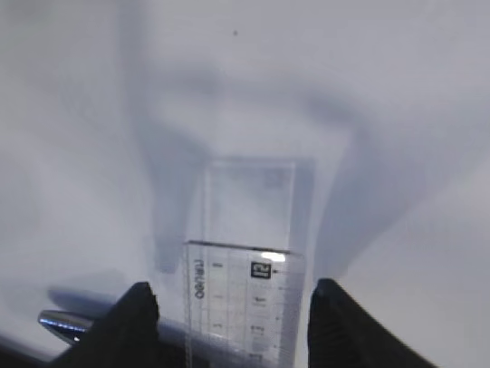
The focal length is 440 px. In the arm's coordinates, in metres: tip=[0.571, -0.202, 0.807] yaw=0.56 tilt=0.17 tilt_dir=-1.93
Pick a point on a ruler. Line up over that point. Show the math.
Ruler: pixel (240, 309)
Spot straight below the gripper: (229, 293)
Error right in the picture ≈ 0.003 m
Error up in the picture ≈ 0.001 m
Picture right, in the arm's axes = (cos(yaw), sin(yaw)) = (cos(0.56), sin(0.56)) = (0.847, 0.531)
Picture up, in the arm's axes = (-sin(yaw), cos(yaw)) = (-0.531, 0.847)
Move = error right × picture right + error up × picture up = 0.003 × (0.847, 0.531) + 0.001 × (-0.531, 0.847) = (0.002, 0.002) m
Goal = tip + move = (0.571, -0.202) + (0.002, 0.002) = (0.573, -0.200) m
Distance to move = √(0.002² + 0.002²) = 0.003 m
Lined up already (within 0.02 m)? 0.003 < 0.02, so yes
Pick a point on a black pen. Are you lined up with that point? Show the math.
Black pen: pixel (174, 364)
Spot straight below the gripper: (229, 293)
Error right in the picture ≈ -0.017 m
Error up in the picture ≈ -0.029 m
Picture right, in the arm's axes = (cos(yaw), sin(yaw)) = (cos(0.56), sin(0.56)) = (0.847, 0.531)
Picture up, in the arm's axes = (-sin(yaw), cos(yaw)) = (-0.531, 0.847)
Move = error right × picture right + error up × picture up = -0.017 × (0.847, 0.531) + (-0.029) × (-0.531, 0.847) = (0.001, -0.034) m
Goal = tip + move = (0.571, -0.202) + (0.001, -0.034) = (0.572, -0.236) m
Distance to move = √(0.001² + (-0.034)²) = 0.034 m
Lined up (within 0.02 m)? 0.034 ≥ 0.02, so no
